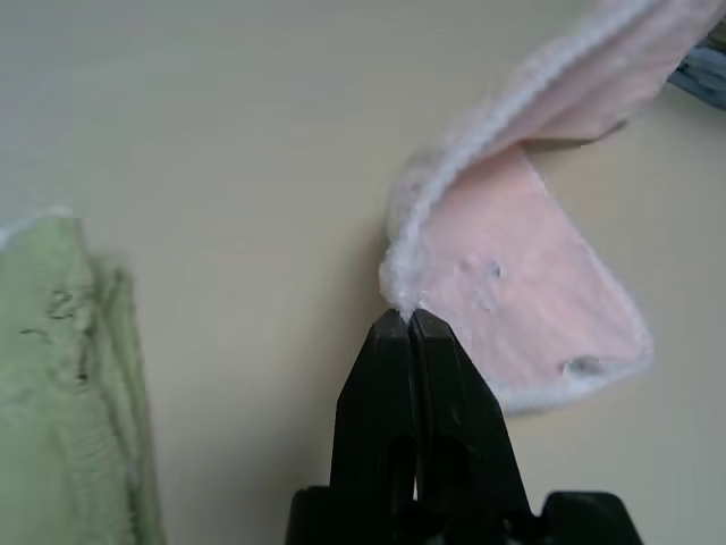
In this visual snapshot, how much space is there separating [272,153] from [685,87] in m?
0.427

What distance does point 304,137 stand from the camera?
34.3 centimetres

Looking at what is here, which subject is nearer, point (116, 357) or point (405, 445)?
point (405, 445)

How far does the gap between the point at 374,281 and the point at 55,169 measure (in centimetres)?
22.7

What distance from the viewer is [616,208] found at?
0.328 metres

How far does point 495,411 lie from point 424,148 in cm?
29.9

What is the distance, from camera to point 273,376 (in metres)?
0.228

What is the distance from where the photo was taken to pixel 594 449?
0.223 m

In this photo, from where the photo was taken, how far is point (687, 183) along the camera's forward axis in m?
0.360

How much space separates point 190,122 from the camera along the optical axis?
1.115 feet

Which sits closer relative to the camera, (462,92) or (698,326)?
(698,326)

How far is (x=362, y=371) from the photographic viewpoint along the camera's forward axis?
8.9 cm

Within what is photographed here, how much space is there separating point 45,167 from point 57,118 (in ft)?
0.180

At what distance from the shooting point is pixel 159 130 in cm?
33.1

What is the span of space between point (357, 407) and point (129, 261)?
227mm

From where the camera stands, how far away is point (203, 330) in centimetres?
24.0

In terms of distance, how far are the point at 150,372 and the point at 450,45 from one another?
1.373ft

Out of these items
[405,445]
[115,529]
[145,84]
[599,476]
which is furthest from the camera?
[145,84]

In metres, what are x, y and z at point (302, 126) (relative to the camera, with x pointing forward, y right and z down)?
(0.350, -0.047, -0.119)

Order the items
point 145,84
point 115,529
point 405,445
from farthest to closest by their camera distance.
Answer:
point 145,84, point 115,529, point 405,445

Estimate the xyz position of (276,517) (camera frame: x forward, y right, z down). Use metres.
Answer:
(0.191, -0.037, 0.102)

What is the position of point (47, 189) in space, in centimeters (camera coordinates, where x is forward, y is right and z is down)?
(28.6, -20.3, -5.8)
